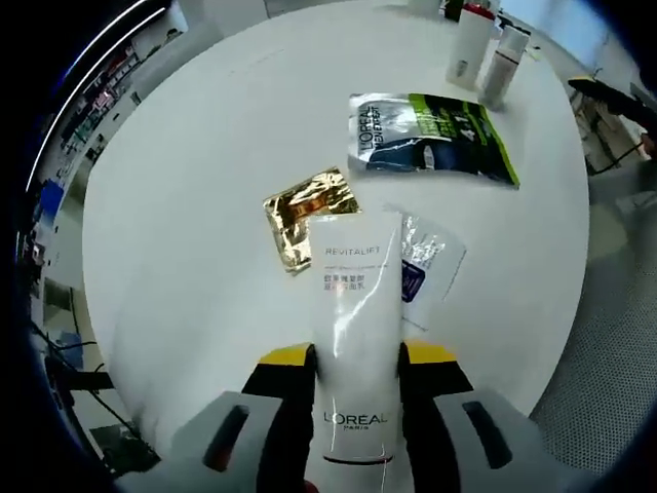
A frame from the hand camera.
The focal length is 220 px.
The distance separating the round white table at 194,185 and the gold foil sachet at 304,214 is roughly 13.1 centimetres.
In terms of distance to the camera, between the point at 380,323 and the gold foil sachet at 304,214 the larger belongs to the gold foil sachet at 304,214.
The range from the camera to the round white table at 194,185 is 16.9 centimetres.
